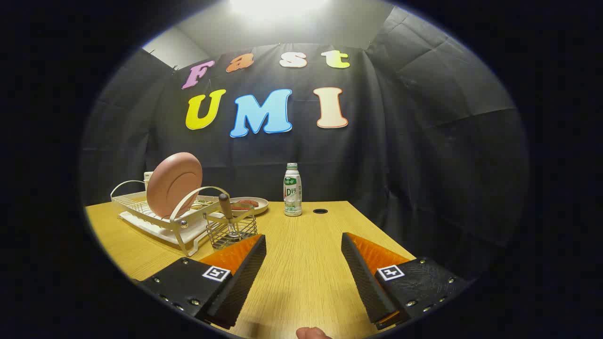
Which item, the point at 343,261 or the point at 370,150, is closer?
the point at 343,261

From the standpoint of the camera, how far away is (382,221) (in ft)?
2.45

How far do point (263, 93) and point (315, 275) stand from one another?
92.2 cm

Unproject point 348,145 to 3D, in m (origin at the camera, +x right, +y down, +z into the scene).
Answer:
(0.216, -0.171, 0.734)

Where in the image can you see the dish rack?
(155, 216)

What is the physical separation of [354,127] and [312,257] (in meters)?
0.71

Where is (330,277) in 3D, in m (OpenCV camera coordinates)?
(0.035, 0.167, 0.173)

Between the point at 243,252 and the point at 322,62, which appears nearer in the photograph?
the point at 243,252

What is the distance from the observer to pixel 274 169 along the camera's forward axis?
0.73m

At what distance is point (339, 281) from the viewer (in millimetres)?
159

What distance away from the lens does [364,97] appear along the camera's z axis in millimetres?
729

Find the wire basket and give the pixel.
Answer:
[233,230]

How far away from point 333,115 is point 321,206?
0.52m

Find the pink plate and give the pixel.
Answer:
(174, 184)

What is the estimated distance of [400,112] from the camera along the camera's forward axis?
0.60 meters

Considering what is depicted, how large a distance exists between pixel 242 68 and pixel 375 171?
114.6cm

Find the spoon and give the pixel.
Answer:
[226, 210]

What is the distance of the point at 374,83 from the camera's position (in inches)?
28.70

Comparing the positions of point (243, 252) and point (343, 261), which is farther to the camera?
point (343, 261)

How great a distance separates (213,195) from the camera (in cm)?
74.4

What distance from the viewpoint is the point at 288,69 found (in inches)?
28.82
